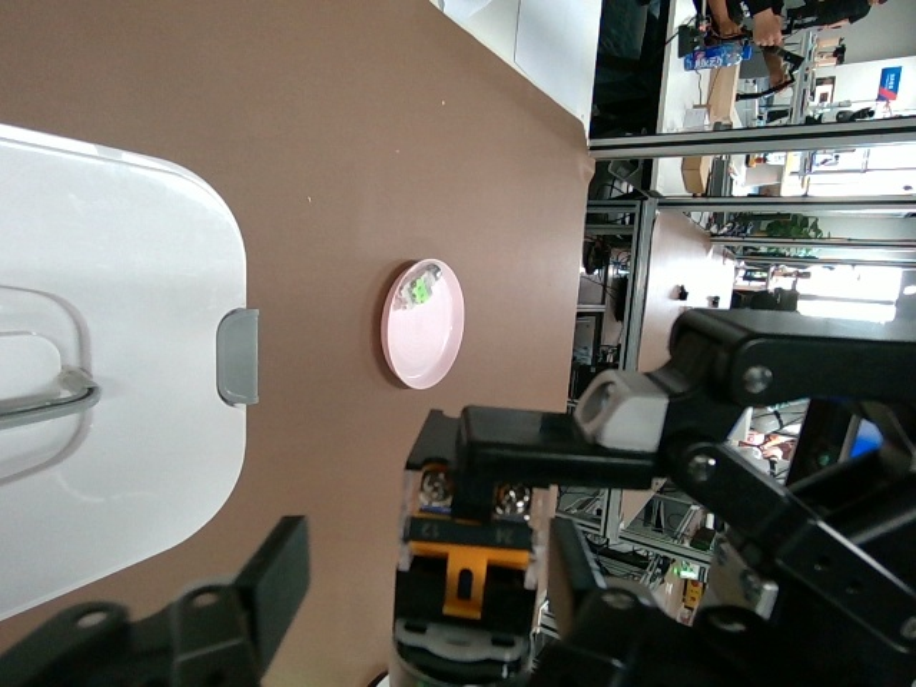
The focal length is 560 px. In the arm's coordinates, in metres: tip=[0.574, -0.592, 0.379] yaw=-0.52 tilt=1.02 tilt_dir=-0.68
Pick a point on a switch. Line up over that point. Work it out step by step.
Switch: pixel (465, 550)
Spot straight below the gripper: (427, 559)
Gap right in the image ~ 0.007 m
Gap up in the image ~ 0.002 m
Image right, in the arm's axes = (cos(yaw), sin(yaw)) = (cos(-0.52), sin(-0.52)) = (0.868, -0.497)
Image up, in the arm's axes = (-sin(yaw), cos(yaw)) = (0.497, 0.868)
Move = gap right * image right + gap up * image up = 0.007 * (0.868, -0.497) + 0.002 * (0.497, 0.868) = (0.007, -0.002) m
Target = tip + move = (0.574, -0.592) + (0.007, -0.002) = (0.581, -0.594) m
Distance to move = sqrt(0.007**2 + (-0.002)**2) = 0.007 m
Lined up before moving (within 0.02 m)? 0.007 < 0.02, so yes
